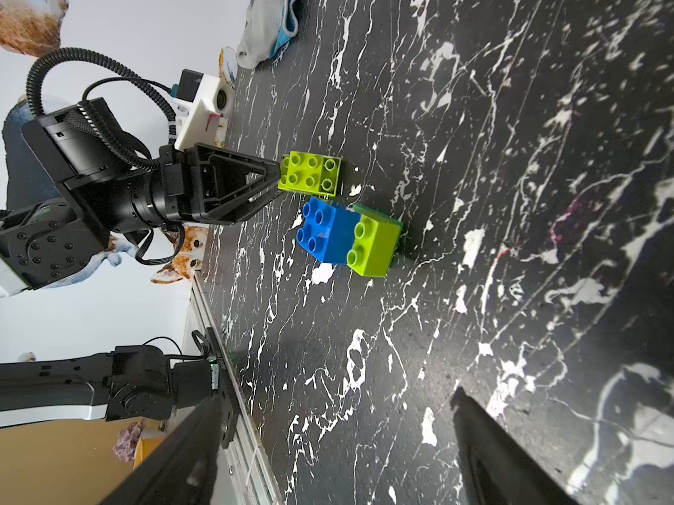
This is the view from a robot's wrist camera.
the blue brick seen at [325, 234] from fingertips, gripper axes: left by 9 mm, up by 14 mm and forward by 95 mm
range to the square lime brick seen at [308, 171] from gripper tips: 205 mm
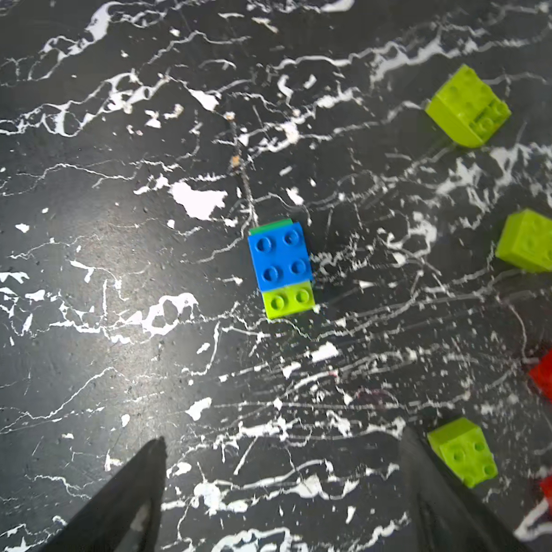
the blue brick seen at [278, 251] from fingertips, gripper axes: left by 6 mm, up by 22 mm and forward by 103 mm
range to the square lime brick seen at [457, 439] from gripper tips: 176 mm
